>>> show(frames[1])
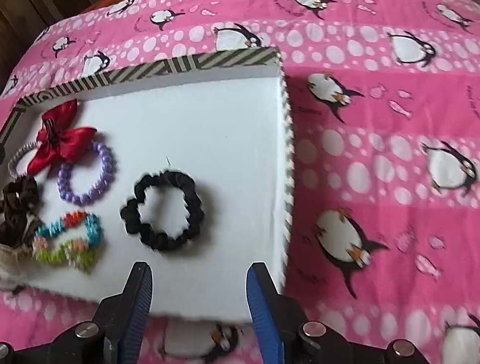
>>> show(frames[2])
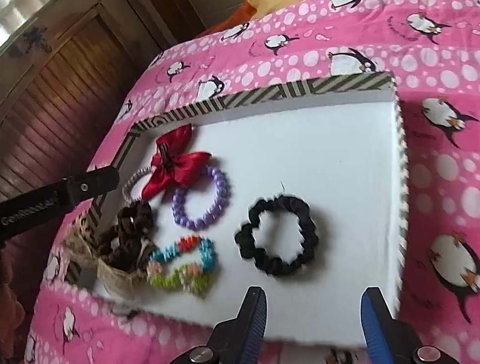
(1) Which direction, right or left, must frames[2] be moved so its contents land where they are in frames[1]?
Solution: Left.
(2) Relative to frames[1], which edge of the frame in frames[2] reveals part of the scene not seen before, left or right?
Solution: Left.
